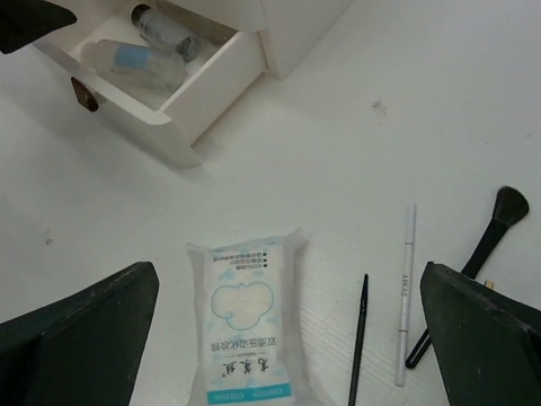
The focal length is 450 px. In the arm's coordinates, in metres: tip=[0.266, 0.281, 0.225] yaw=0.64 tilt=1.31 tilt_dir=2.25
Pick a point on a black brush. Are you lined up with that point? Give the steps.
Black brush: at (511, 209)
Where the gripper would land if lowered straight down: (332, 361)
Error right in the image ≈ 0.155 m
Error up in the image ≈ 0.118 m
Image right, in the arm's axes = (cos(yaw), sin(yaw)) = (cos(0.64), sin(0.64)) = (0.802, 0.597)
Image up, in the arm's axes = (-sin(yaw), cos(yaw)) = (-0.597, 0.802)
Move = error right × image right + error up × image up = 0.155 × (0.802, 0.597) + 0.118 × (-0.597, 0.802) = (0.054, 0.187) m
Target = tip + move = (0.266, 0.281) + (0.054, 0.187) = (0.320, 0.468) m
Distance to move = √(0.054² + 0.187²) = 0.195 m
Lined up (within 0.02 m)? 0.195 ≥ 0.02, so no
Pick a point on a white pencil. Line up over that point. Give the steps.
White pencil: at (404, 329)
Where the gripper would land if lowered straight down: (332, 361)
Error right in the image ≈ 0.057 m
Error up in the image ≈ 0.023 m
Image right, in the arm's axes = (cos(yaw), sin(yaw)) = (cos(0.64), sin(0.64)) = (0.802, 0.597)
Image up, in the arm's axes = (-sin(yaw), cos(yaw)) = (-0.597, 0.802)
Move = error right × image right + error up × image up = 0.057 × (0.802, 0.597) + 0.023 × (-0.597, 0.802) = (0.032, 0.052) m
Target = tip + move = (0.266, 0.281) + (0.032, 0.052) = (0.298, 0.333) m
Distance to move = √(0.032² + 0.052²) = 0.061 m
Lined up before moving (within 0.02 m)? 0.061 ≥ 0.02, so no
